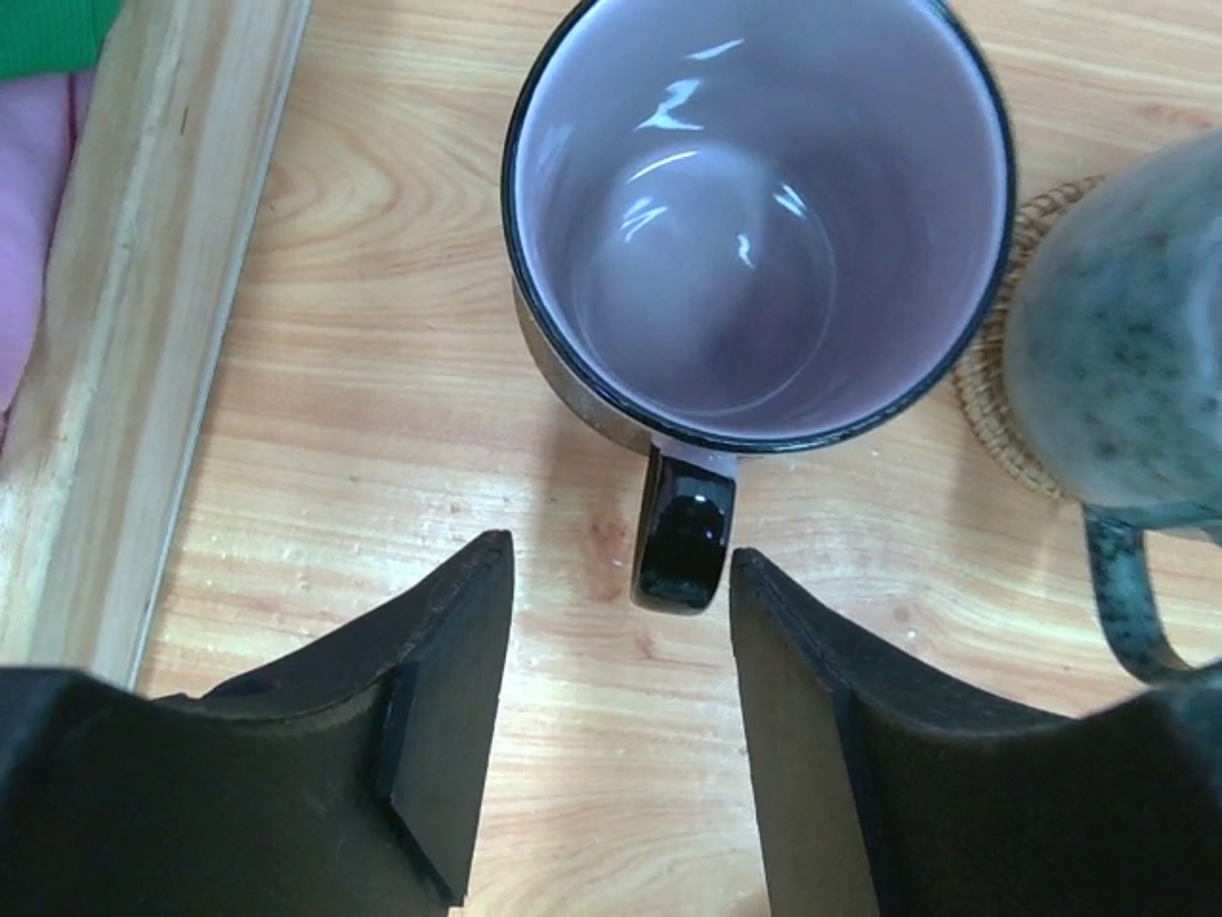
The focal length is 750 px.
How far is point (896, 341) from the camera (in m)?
0.151
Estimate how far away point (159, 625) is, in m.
0.218
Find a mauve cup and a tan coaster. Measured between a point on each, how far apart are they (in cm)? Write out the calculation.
Mauve cup: pixel (755, 213), depth ≈ 20.4 cm
Tan coaster: pixel (1003, 383), depth ≈ 20.1 cm
Difference across the image ≈ 8.2 cm
Depth difference = 20.4 - 20.1 = 0.3 cm
Distance = √(difference across the image² + depth difference²) = √(8.2² + 0.3²) = 8.2 cm
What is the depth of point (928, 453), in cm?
22.4
